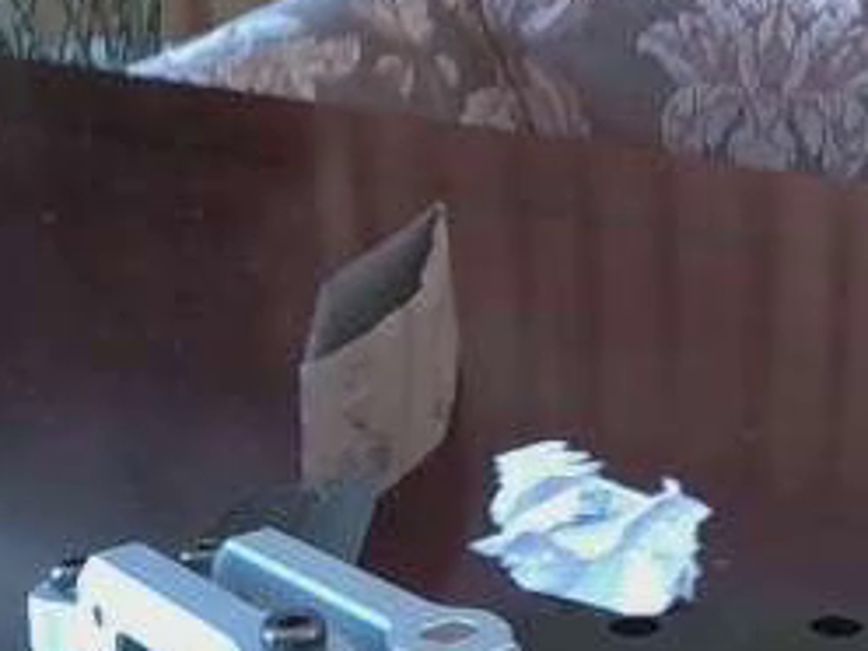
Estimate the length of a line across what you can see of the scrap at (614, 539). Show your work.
Real size: about 5.7 cm
Edge pixels: (493, 499), (702, 569)
Size in pixels = sqrt((702 - 493)^2 + (569 - 499)^2) = 220 px
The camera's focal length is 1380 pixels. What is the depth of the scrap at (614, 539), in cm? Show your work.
Depth = focal length * real size / size in pixels = 1380 * 5.7 / 220 = 35.8 cm
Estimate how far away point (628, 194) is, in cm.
59.1
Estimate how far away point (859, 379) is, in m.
0.455
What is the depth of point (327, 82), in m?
1.483
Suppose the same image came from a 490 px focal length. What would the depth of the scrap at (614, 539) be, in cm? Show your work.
Depth = focal length * real size / size in pixels = 490 * 5.7 / 220 = 12.7 cm
